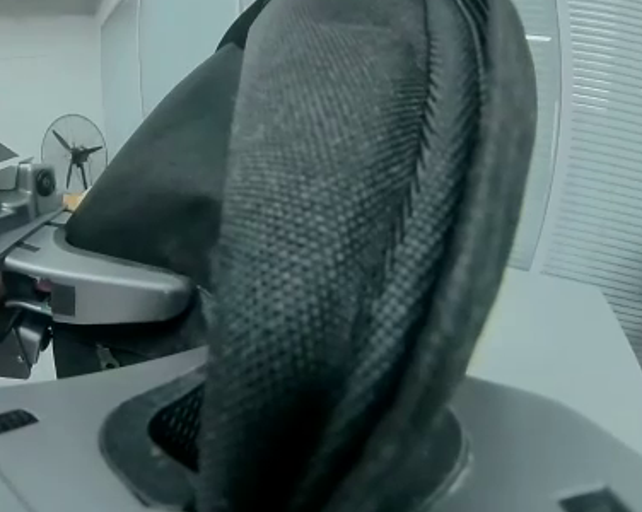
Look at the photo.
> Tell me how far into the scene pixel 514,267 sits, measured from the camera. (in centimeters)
about 65.2cm
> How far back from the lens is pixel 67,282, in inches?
about 3.4in
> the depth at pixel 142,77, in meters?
about 1.237m
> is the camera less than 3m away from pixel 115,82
yes
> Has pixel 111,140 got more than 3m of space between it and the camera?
no
